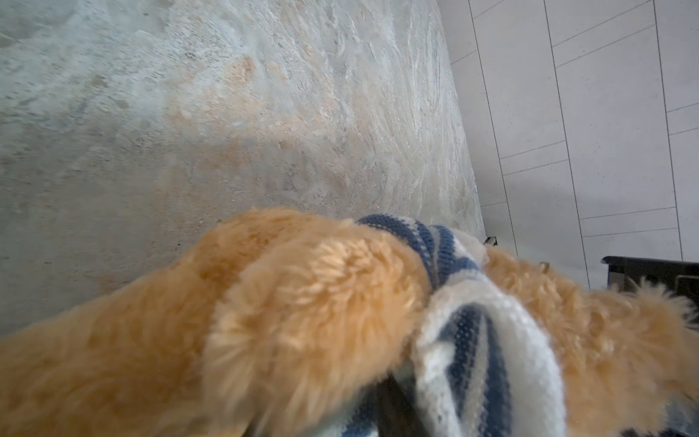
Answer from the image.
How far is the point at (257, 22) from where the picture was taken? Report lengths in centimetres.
23.3

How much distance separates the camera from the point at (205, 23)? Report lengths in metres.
0.197

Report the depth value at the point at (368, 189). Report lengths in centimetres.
32.2

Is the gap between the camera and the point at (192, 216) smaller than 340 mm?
yep

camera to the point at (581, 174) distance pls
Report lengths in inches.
23.6

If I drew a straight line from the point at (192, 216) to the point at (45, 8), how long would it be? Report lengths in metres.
0.117

